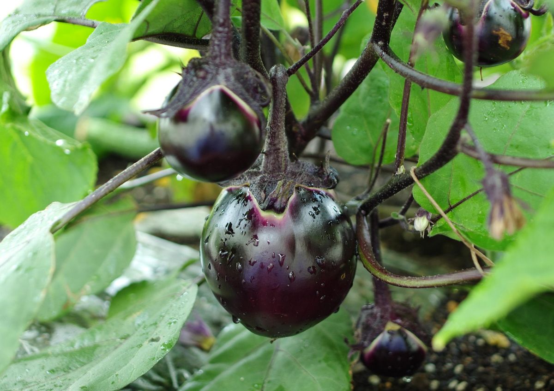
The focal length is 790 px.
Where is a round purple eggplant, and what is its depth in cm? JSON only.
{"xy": [279, 259], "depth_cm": 42.7}
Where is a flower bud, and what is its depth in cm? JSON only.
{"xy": [196, 335], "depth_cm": 65.5}
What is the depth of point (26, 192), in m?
0.64
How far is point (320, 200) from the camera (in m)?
0.45
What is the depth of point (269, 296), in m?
0.43
